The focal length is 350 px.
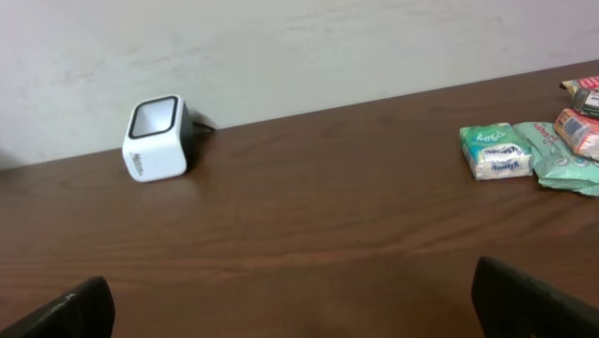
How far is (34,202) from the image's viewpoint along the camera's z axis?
1.719 feet

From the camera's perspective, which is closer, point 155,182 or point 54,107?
point 155,182

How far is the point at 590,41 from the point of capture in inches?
21.31

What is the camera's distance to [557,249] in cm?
29.1

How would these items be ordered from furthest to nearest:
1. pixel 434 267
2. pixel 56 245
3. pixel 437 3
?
pixel 437 3 > pixel 56 245 > pixel 434 267

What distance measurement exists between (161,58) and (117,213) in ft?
0.800

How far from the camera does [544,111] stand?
0.468 metres

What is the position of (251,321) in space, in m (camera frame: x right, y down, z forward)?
(-0.039, 0.123, 0.284)

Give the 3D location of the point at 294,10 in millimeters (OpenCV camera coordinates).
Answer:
(-7, -223, 496)

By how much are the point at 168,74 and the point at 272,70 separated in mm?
166

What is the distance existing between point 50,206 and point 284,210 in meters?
0.370

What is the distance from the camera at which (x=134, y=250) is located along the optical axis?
387 mm

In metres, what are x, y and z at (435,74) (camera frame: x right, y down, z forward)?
(0.212, -0.148, 0.564)

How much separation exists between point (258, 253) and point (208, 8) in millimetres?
356

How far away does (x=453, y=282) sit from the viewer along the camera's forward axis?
0.282m

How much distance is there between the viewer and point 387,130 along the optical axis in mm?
511

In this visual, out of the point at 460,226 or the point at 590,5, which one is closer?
the point at 460,226

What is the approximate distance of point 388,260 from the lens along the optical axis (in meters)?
0.313

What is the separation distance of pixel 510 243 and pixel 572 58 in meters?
0.419

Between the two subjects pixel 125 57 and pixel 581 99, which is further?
pixel 125 57

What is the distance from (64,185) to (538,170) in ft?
2.132

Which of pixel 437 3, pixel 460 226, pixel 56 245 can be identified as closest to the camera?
pixel 460 226

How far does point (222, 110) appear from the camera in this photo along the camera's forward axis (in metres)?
0.582
